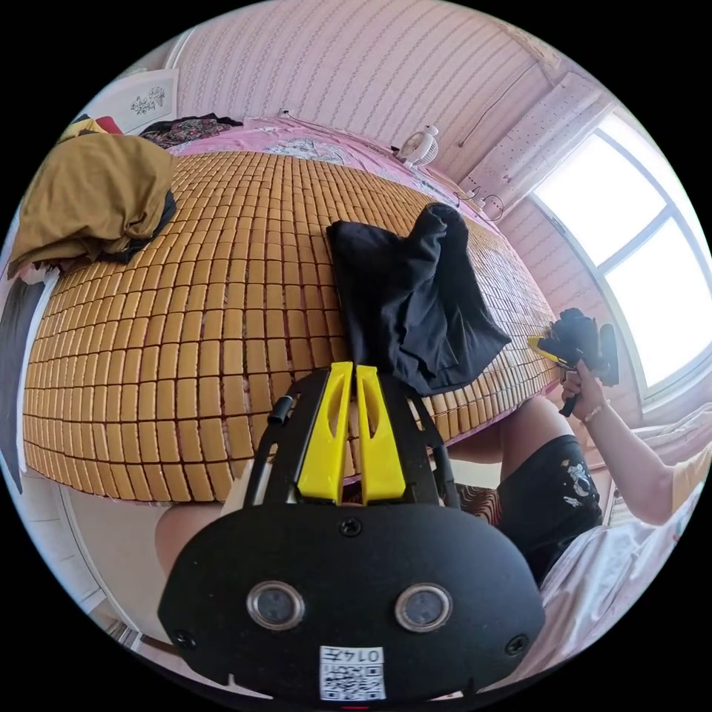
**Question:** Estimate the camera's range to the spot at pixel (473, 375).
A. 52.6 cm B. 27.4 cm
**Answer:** B

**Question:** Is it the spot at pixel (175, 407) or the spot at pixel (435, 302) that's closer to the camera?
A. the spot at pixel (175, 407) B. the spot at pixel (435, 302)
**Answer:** A

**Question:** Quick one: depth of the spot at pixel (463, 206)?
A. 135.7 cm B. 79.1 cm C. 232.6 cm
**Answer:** B

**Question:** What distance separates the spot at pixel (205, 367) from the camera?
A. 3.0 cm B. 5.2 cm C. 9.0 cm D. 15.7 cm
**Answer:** D

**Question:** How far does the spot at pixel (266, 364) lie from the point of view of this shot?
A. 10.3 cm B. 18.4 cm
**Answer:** B

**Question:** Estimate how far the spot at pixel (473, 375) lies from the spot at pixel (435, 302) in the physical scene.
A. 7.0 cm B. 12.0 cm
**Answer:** B

